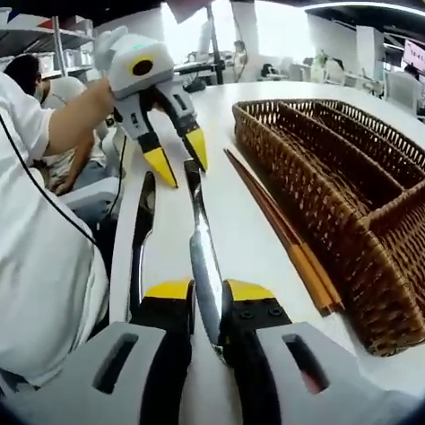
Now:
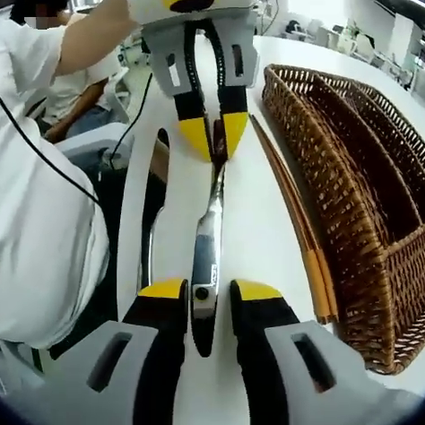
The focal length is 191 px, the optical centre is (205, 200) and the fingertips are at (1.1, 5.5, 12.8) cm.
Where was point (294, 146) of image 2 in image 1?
[265, 164]
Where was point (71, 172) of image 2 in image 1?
[72, 215]
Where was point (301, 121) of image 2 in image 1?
[265, 139]
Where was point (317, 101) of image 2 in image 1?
[288, 127]
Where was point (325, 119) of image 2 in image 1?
[296, 140]
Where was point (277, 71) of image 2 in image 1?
[244, 107]
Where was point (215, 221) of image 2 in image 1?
[200, 238]
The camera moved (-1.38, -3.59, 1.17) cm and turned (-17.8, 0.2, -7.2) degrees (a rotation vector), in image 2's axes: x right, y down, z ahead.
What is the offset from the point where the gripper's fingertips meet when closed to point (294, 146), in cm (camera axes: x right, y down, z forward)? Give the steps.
Match in image 1: (265, 164)
Lens distortion: too large to triangulate
Estimated depth ~ 16.7 cm
Right of the camera ~ 8.7 cm
Down from the camera ~ -5.3 cm
From the fingertips = (right, down, depth) - fingertips = (8.7, -5.3, 16.7) - (1.1, 5.5, 12.8) = (7.6, -10.8, 3.9) cm
Between the fingers? no
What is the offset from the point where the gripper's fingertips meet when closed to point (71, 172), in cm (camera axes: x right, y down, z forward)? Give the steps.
Match in image 1: (72, 215)
Lens distortion: too large to triangulate
Estimated depth ~ 23.0 cm
Right of the camera ~ -19.9 cm
Down from the camera ~ -4.2 cm
From the fingertips = (right, down, depth) - fingertips = (-19.9, -4.2, 23.0) - (1.1, 5.5, 12.8) = (-21.0, -9.7, 10.2) cm
Between the fingers? no
